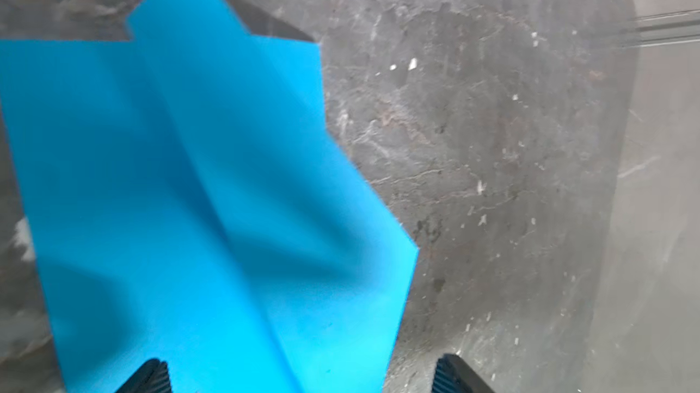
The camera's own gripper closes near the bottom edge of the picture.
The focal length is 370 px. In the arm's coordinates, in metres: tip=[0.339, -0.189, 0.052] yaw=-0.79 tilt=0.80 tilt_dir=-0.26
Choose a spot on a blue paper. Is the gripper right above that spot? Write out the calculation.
Blue paper: at (204, 214)
Where the gripper would land: (227, 331)
Error right in the image ≈ -0.009 m
Error up in the image ≈ 0.038 m
Image right, in the arm's axes = (cos(yaw), sin(yaw)) = (cos(-0.79), sin(-0.79)) = (0.704, -0.710)
Image up, in the arm's axes = (-sin(yaw), cos(yaw)) = (0.710, 0.704)
Move = error right * image right + error up * image up = -0.009 * (0.704, -0.710) + 0.038 * (0.710, 0.704) = (0.021, 0.033) m
Target = tip + move = (0.339, -0.189) + (0.021, 0.033) = (0.360, -0.156) m
Length of the move = sqrt(0.021^2 + 0.033^2) = 0.039 m
Lined up (within 0.02 m)? 0.039 >= 0.02, so no
